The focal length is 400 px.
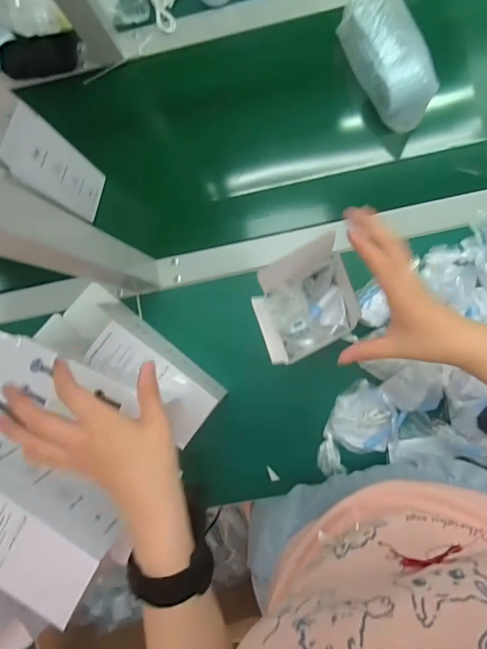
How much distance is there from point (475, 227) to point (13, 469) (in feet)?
1.823

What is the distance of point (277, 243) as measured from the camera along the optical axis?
0.526 metres

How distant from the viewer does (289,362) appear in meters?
0.374

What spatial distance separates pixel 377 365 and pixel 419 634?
34.0 centimetres

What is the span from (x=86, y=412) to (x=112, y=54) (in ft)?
1.685

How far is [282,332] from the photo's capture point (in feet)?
1.236

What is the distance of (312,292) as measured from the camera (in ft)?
1.216

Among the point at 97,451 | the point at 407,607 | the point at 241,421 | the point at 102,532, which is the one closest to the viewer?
the point at 407,607

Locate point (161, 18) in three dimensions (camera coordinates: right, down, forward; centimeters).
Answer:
(-11.9, -44.9, 56.6)

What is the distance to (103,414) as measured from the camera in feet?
1.051

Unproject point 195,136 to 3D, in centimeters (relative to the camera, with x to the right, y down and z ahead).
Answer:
(-9.3, -37.0, 77.1)

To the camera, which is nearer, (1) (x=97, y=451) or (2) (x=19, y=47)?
(1) (x=97, y=451)

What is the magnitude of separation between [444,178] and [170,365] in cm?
44.1

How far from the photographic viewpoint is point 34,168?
448mm

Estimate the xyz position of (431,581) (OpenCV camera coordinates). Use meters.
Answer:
(0.097, 0.131, 0.209)

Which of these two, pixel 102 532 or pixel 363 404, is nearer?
pixel 102 532

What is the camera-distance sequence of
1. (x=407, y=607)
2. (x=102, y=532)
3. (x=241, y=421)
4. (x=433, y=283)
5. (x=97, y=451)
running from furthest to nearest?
(x=241, y=421), (x=433, y=283), (x=102, y=532), (x=97, y=451), (x=407, y=607)

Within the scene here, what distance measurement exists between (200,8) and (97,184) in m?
0.308

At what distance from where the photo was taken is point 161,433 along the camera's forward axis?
327 mm

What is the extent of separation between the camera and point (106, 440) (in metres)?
0.318

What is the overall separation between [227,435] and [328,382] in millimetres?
153

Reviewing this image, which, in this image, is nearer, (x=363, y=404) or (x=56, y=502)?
(x=56, y=502)

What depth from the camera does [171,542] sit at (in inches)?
12.29
